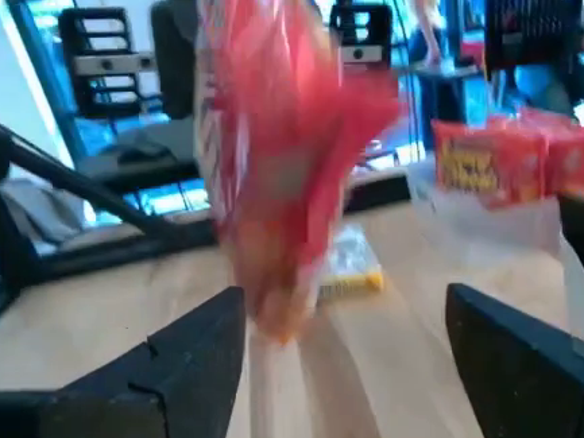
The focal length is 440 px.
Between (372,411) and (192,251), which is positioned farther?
(192,251)

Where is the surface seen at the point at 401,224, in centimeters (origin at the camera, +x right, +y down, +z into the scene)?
(14.4, 0.7, 56.9)

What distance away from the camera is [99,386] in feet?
0.20

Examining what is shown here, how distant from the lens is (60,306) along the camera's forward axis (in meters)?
0.55

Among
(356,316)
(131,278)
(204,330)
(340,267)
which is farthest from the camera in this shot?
(131,278)

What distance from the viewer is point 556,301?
1.208 ft

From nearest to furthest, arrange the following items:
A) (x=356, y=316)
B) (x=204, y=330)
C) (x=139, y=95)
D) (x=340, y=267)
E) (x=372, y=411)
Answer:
(x=204, y=330) < (x=139, y=95) < (x=372, y=411) < (x=356, y=316) < (x=340, y=267)

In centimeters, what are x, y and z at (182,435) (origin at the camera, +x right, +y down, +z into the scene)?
(-1.7, 3.3, 6.7)

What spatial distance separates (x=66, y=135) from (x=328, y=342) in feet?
10.96

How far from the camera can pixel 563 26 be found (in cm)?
209.5

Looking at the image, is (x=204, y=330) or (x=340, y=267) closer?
(x=204, y=330)

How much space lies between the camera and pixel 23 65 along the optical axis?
117.26 inches

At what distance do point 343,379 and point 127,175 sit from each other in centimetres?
71.0

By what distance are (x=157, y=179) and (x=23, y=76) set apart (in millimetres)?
2713

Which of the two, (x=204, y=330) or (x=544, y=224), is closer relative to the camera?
(x=204, y=330)

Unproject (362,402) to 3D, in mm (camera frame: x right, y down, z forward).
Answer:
(51, 134, 314)

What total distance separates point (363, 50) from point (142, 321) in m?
0.36

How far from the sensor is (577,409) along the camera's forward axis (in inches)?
2.31

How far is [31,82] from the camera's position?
3029mm

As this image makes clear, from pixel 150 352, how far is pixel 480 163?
457mm

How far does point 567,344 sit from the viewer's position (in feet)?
0.23

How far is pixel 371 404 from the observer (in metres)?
0.31

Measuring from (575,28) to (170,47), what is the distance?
253.3cm
